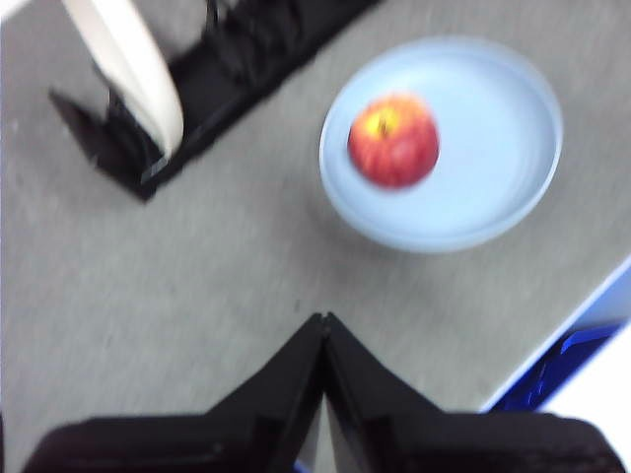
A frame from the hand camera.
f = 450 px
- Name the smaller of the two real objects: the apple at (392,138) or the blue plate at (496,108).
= apple
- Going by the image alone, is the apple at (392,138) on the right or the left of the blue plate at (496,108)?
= left
